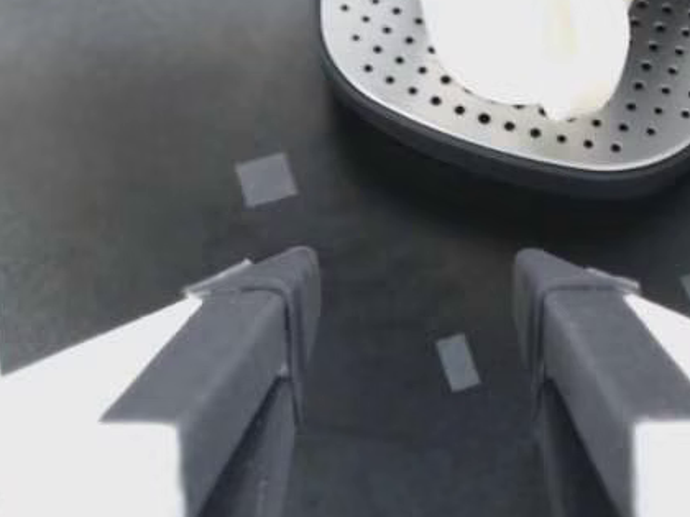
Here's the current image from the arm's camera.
between the spot at (142, 393) and the spot at (176, 164) which is further from camera
The spot at (176, 164).
In this image, is the spot at (498, 174) over 160 millimetres away from the camera? (Y/N)
Y.
How far does the camera sit from the spot at (74, 260)?
About 381 millimetres.
For the log: distance between the spot at (529, 138) and the spot at (74, 260)?
About 167 millimetres.
Please estimate how far the spot at (151, 133) lies from the spot at (176, 164).
About 18 millimetres.
How far is the spot at (142, 393) from the spot at (84, 30)?
About 376 millimetres.
Can you tell me whether the spot at (529, 138) or the spot at (84, 30) is closer to the camera?
The spot at (529, 138).
